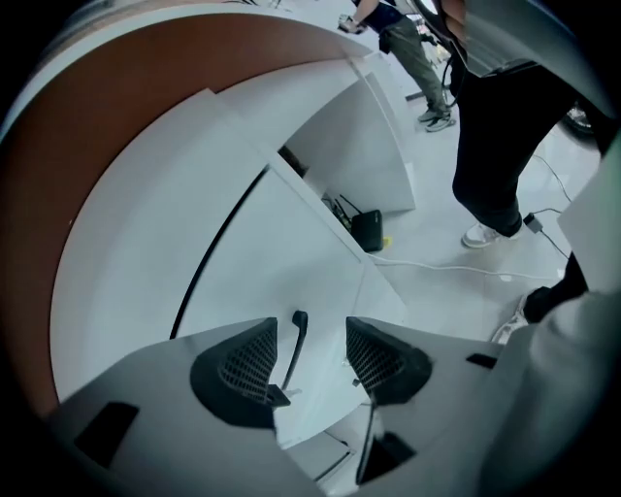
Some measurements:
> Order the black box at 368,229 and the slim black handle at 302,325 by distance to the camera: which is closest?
slim black handle
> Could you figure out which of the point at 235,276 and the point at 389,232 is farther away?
point at 389,232
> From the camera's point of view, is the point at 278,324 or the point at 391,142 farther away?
point at 391,142
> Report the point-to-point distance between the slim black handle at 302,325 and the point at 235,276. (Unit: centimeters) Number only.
6.6
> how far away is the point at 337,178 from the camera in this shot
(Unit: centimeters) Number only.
69.2
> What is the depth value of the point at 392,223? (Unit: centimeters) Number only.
73.2
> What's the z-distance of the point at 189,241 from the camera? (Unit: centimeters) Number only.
6.6
